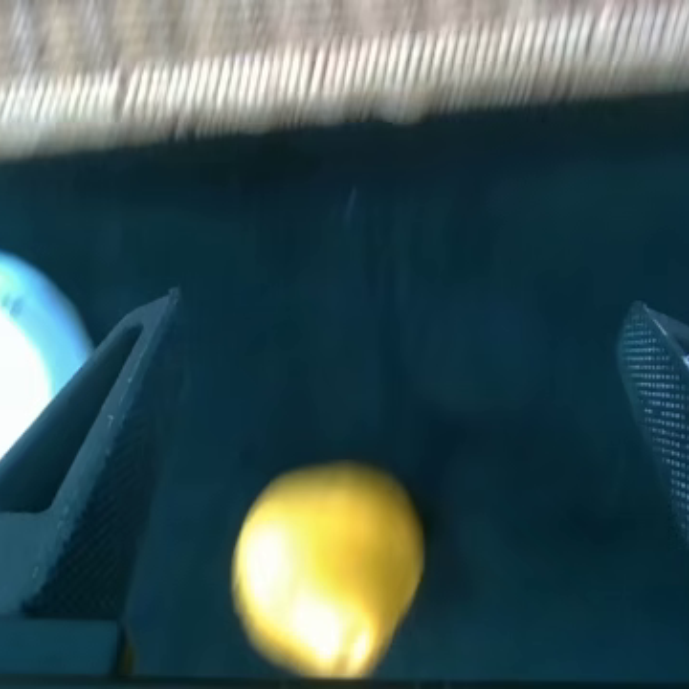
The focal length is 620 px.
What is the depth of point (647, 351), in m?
0.12
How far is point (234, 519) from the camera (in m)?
0.28
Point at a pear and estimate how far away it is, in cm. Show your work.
Position in the image: (330, 563)
Opposite edges: (239, 532), (411, 601)
Size in the image = sqrt((411 - 239)**2 + (601 - 532)**2) = 185 px
Physical size ~ 6.9 cm
Distance = focal length * physical size / size in the image = 620 * 6.9 / 185 = 23.1 cm
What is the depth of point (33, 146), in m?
0.24
